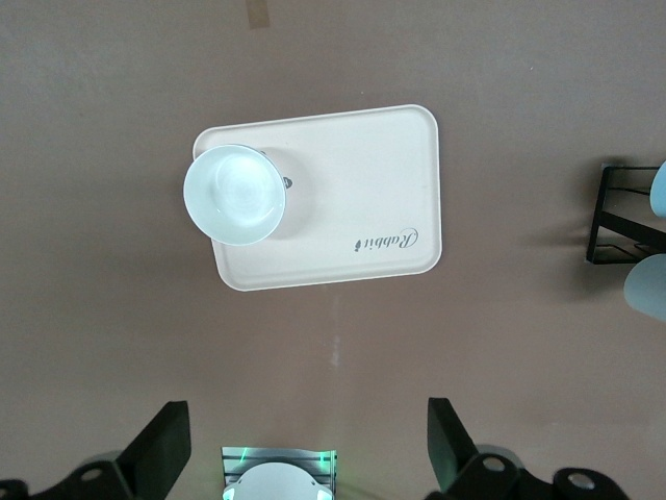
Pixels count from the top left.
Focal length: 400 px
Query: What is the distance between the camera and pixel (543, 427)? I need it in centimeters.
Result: Its depth is about 65.4cm.
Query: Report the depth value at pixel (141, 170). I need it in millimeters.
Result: The depth is 522mm.
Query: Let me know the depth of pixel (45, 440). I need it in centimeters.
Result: Estimated at 67.1cm.
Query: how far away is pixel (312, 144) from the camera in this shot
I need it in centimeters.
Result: I'd say 50.8cm.
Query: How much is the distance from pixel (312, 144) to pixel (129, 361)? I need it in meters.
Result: Somewhere around 0.435m.
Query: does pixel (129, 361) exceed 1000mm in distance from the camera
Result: No.
